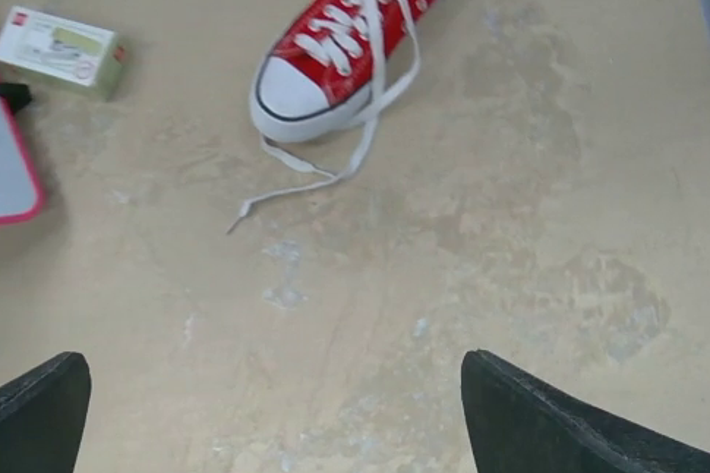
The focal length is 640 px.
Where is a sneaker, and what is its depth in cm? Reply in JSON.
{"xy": [321, 92], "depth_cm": 49.1}
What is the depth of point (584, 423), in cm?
9.8
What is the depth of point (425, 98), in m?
0.519
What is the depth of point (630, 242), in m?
0.472
